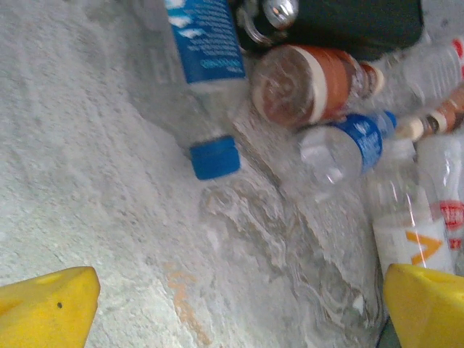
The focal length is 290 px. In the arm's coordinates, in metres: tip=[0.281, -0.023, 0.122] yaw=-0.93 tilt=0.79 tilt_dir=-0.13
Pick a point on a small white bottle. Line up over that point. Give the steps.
Small white bottle: at (408, 221)
Going straight down, the gripper lands at: (141, 241)
Offset right in the picture ≈ 0.246 m
Offset up in the picture ≈ 0.006 m
Picture right, in the arm's axes = (cos(yaw), sin(yaw)) = (cos(-0.93), sin(-0.93)) = (0.598, -0.802)
Picture up, in the arm's axes = (-sin(yaw), cos(yaw)) = (0.802, 0.598)
Move = offset right * picture right + offset up * picture up = 0.246 * (0.598, -0.802) + 0.006 * (0.802, 0.598) = (0.152, -0.194) m
Target = tip + move = (0.281, -0.023) + (0.152, -0.194) = (0.433, -0.217) m
Length of the move = sqrt(0.152^2 + (-0.194)^2) = 0.246 m
Lined up before moving (within 0.02 m)? 0.246 >= 0.02, so no
